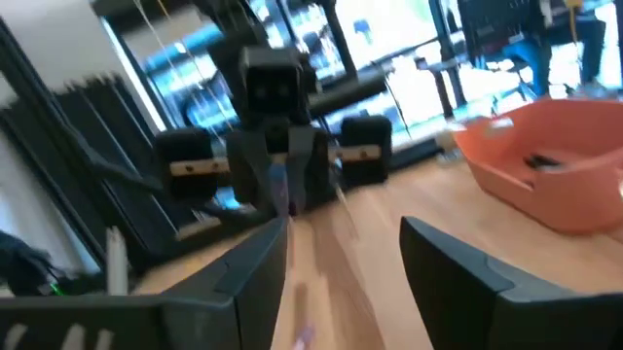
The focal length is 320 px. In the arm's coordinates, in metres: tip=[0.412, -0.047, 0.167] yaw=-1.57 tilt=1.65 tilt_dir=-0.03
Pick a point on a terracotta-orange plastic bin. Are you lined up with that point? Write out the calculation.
Terracotta-orange plastic bin: pixel (568, 130)
Spot straight below the gripper: below the picture
Gap right in the picture ≈ 0.290 m
Gap up in the picture ≈ 0.308 m
Picture right, in the arm's axes = (cos(yaw), sin(yaw)) = (cos(-1.57), sin(-1.57)) = (0.001, -1.000)
Picture up, in the arm's axes = (-sin(yaw), cos(yaw)) = (1.000, 0.001)
Move = gap right * picture right + gap up * picture up = 0.290 * (0.001, -1.000) + 0.308 * (1.000, 0.001) = (0.308, -0.290) m
Goal = tip + move = (0.412, -0.047) + (0.308, -0.290) = (0.720, -0.337) m
Distance to move = sqrt(0.308^2 + (-0.290)^2) = 0.423 m
Lined up (within 0.02 m)? 0.423 >= 0.02, so no
